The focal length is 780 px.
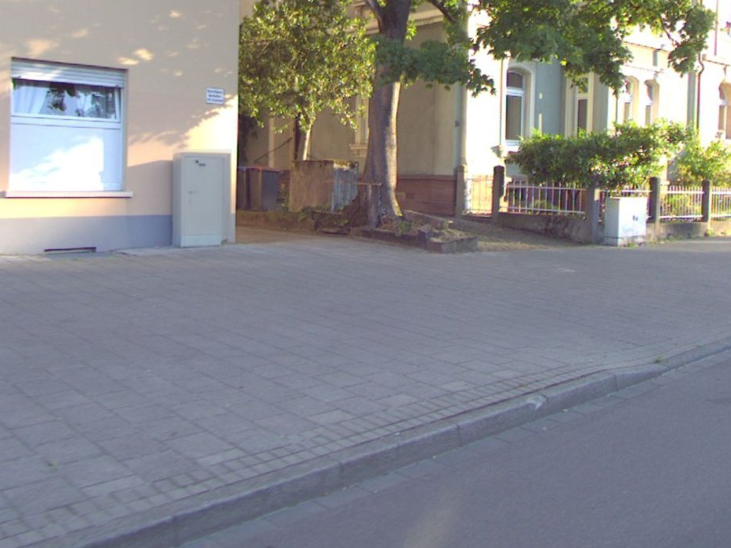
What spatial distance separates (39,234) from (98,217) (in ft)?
2.99

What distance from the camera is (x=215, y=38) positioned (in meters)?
12.2

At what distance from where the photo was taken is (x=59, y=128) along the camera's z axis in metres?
10.8

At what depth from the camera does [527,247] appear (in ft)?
48.8

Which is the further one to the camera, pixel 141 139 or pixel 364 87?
pixel 364 87

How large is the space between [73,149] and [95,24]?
177 cm

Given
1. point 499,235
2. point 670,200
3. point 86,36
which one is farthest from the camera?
point 670,200

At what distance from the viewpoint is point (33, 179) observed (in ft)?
34.8

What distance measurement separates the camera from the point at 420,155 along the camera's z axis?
19730mm

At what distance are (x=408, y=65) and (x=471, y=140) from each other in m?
6.11

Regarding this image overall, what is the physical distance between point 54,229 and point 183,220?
77.6 inches

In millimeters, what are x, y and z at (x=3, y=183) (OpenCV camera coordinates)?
(-4939, -1171, 10180)

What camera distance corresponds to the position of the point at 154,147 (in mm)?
11710

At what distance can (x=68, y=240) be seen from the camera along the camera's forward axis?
35.8ft

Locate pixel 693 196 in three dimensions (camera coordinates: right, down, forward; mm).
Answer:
(8120, -1904, 20439)

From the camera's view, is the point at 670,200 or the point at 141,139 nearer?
the point at 141,139

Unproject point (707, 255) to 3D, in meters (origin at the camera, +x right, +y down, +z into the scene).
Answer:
(6.21, -0.36, 15.13)

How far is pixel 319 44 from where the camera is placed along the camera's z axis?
16597mm

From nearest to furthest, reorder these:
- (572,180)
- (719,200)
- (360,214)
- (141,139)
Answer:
1. (141,139)
2. (360,214)
3. (572,180)
4. (719,200)

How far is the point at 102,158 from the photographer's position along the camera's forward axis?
11.3 meters

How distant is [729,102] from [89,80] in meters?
26.1

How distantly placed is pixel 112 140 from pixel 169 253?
1966 millimetres

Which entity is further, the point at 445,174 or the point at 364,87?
the point at 445,174
